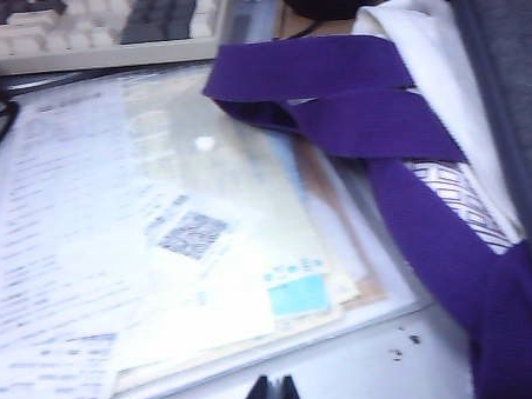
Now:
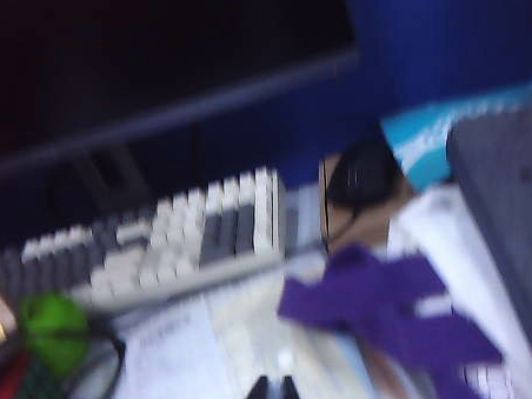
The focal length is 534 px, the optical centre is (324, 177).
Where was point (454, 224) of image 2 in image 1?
[434, 27]
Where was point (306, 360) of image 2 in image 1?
[229, 148]
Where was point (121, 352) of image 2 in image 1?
[12, 115]
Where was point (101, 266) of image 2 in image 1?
[3, 21]
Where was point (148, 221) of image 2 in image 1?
out of view
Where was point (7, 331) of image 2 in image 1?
out of view
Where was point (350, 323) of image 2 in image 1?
[289, 107]
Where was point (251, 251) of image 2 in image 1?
[186, 34]
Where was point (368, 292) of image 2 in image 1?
[320, 69]
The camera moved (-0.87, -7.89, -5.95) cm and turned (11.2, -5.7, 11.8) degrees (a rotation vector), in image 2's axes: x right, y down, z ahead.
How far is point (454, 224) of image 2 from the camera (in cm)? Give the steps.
In image 1: (434, 27)
Lens distortion: small
Corrected for the turn = (434, 27) rotated by (-11.2, 5.7, -11.8) degrees = (463, 108)
Shift in y = 108 - 224 = -116 px
Pixels from centre = 108 - 177 = -69 px
Depth = (focal length × move down - pixels from centre × move ahead) / shift = (534 × (-7.89) - (-69) × (-5.95)) / (-116) = (-4213.26 - 410.55) / (-116) = -4623.81 / (-116) = 39.9 cm
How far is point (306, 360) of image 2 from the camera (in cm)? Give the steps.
In image 1: (229, 148)
Lens distortion: small
Corrected for the turn = (229, 148) rotated by (-11.2, 5.7, -11.8) degrees = (289, 267)
Shift in y = 267 - 360 = -93 px
Pixels from centre = 267 - 177 = 90 px
Depth = (focal length × move down - pixels from centre × move ahead) / shift = (534 × (-7.89) - 90 × (-5.95)) / (-93) = (-4213.26 - (-535.5)) / (-93) = -3677.76 / (-93) = 39.5 cm
